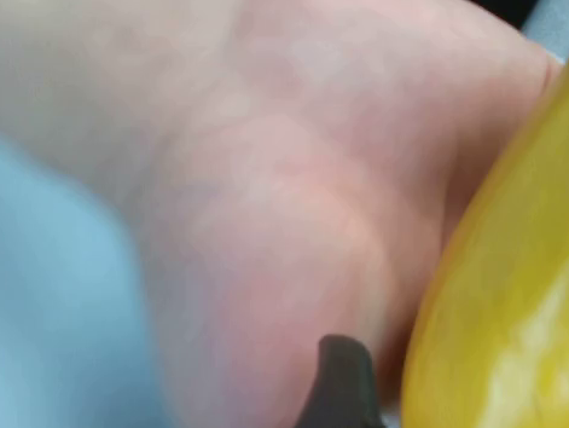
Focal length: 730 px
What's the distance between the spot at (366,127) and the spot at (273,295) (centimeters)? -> 3.6
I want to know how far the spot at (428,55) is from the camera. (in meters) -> 0.135
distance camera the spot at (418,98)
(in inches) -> 5.3
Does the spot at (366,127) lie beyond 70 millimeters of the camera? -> yes
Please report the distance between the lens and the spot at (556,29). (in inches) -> 14.3
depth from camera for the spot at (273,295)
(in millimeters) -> 120
